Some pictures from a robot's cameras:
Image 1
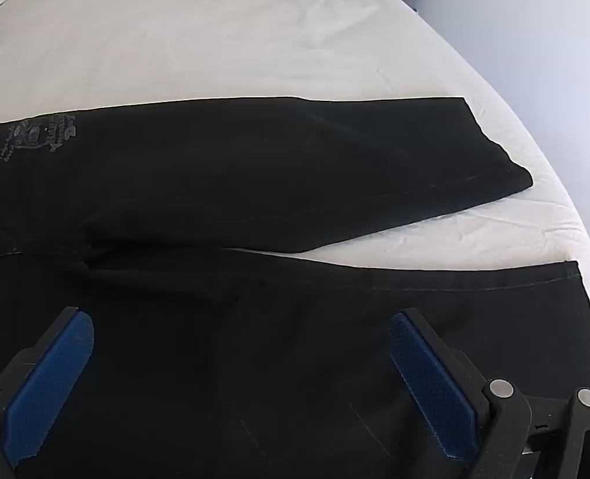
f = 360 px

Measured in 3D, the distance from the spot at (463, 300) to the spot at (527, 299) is 12.2 centimetres.
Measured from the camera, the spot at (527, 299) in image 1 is 44.0 centimetres away.
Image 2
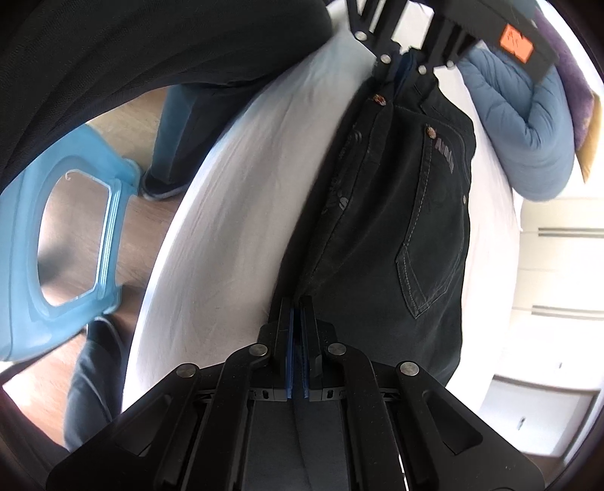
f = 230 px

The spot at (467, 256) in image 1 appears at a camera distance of 46.6 centimetres.
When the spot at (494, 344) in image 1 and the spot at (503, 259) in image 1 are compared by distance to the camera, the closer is the spot at (494, 344) in image 1.
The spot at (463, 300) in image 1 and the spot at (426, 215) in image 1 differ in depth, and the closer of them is the spot at (463, 300) in image 1.
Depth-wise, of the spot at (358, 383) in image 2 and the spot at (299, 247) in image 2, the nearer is the spot at (358, 383) in image 2.
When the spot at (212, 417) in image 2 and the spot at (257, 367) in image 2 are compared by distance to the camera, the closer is the spot at (212, 417) in image 2.
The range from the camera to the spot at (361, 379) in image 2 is 6.2 centimetres.
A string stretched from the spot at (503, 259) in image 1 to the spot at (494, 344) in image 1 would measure 13.7 centimetres.
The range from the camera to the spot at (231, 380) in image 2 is 6.1 centimetres.
